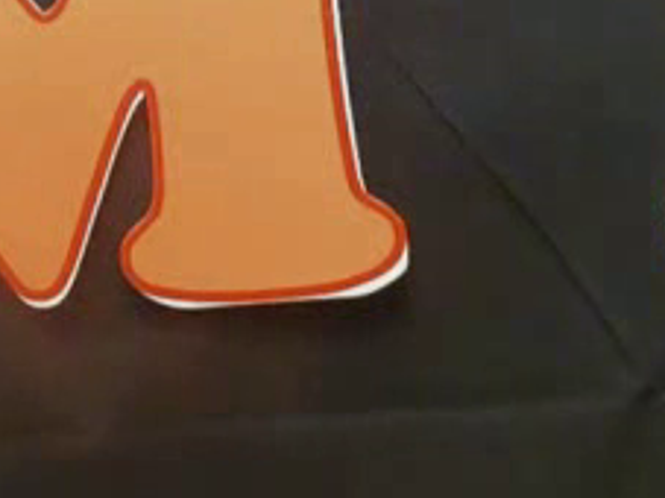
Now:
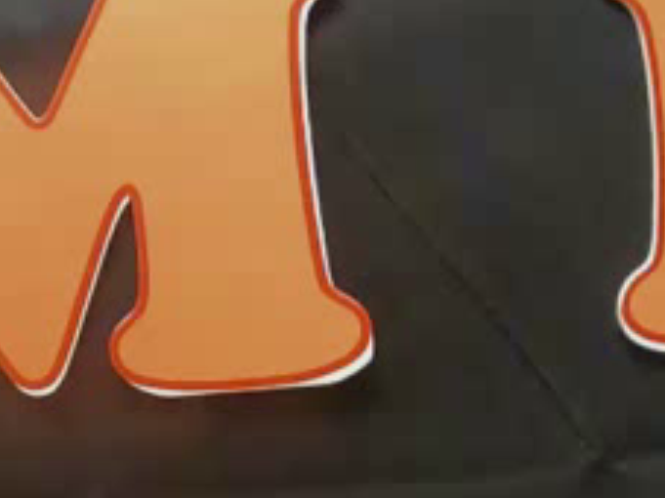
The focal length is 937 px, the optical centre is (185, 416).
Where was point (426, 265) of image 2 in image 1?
[465, 171]
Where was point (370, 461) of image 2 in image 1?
[401, 385]
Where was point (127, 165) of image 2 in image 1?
[141, 59]
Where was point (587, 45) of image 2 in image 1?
out of view
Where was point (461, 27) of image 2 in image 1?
out of view
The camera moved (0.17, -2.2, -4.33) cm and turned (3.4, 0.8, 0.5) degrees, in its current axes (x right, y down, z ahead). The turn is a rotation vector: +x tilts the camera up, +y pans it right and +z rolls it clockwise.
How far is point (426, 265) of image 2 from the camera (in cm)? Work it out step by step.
In image 1: (465, 171)
Lens distortion: too large to triangulate
Depth ≈ 53.4 cm
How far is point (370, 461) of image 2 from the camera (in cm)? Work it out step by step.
In image 1: (401, 385)
Lens distortion: too large to triangulate
Depth ≈ 56.4 cm
